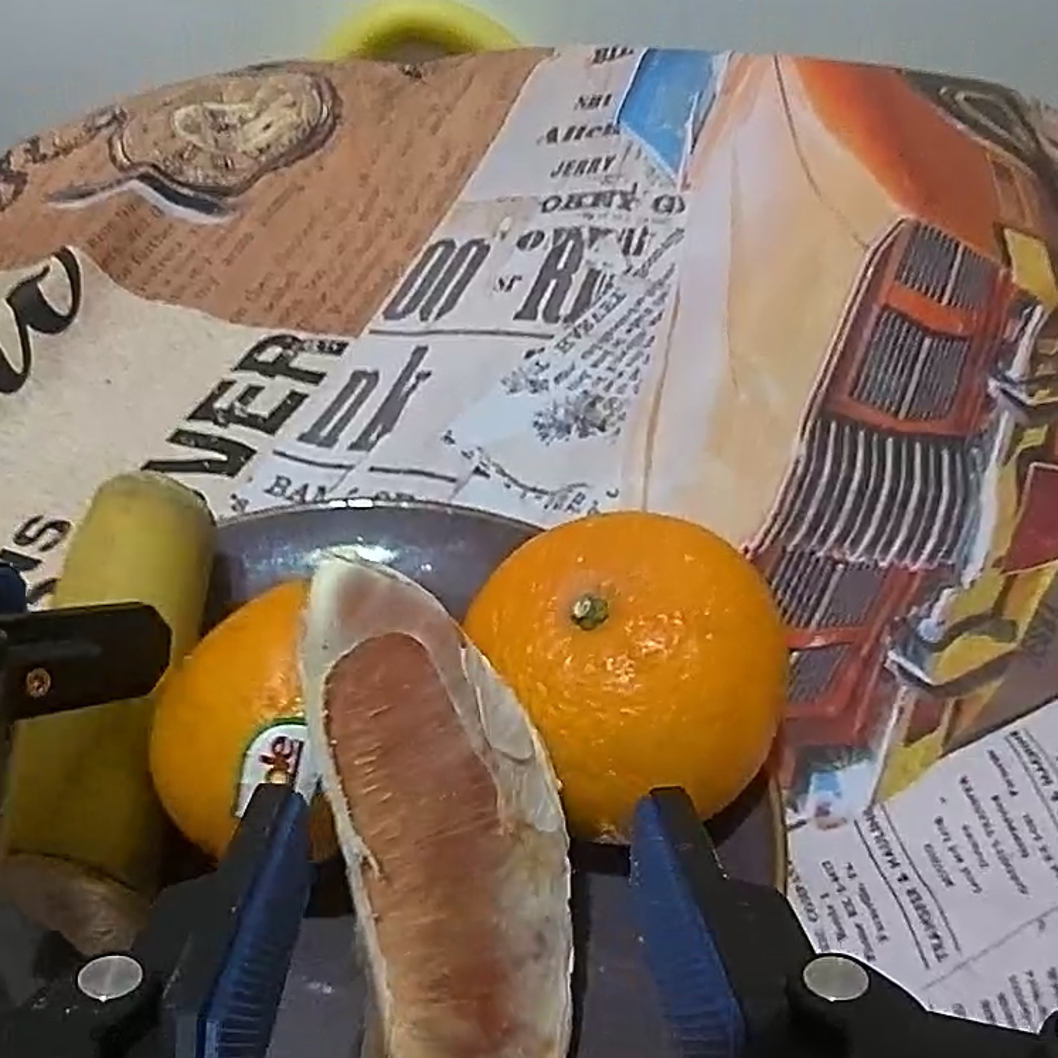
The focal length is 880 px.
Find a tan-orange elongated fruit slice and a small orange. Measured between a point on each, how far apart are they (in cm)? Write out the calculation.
Tan-orange elongated fruit slice: pixel (438, 776), depth ≈ 13.2 cm
Small orange: pixel (635, 636), depth ≈ 15.2 cm
Difference in the image plane ≈ 4.0 cm
Depth difference = 15.2 - 13.2 = 2.0 cm
Distance = √(difference in the image plane² + depth difference²) = √(4.0² + 2.0²) = 4.5 cm
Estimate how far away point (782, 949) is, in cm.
8.4
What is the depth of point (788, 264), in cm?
29.0
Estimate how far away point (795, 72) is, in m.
0.369
